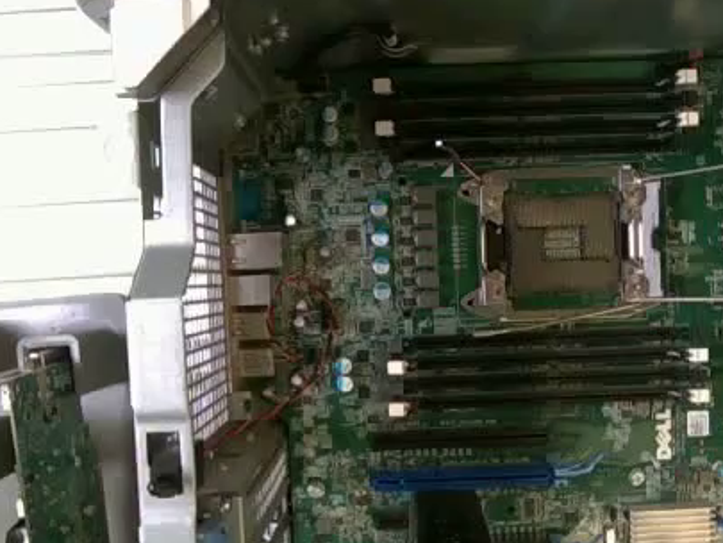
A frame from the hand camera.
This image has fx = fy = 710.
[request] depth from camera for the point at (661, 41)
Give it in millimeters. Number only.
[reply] 339
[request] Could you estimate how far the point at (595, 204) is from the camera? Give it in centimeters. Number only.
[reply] 35.3
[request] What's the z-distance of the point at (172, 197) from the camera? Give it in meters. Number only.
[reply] 0.224
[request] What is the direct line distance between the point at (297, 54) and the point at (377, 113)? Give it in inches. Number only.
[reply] 1.9
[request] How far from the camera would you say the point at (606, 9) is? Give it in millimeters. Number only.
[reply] 300
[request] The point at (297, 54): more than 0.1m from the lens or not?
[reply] yes
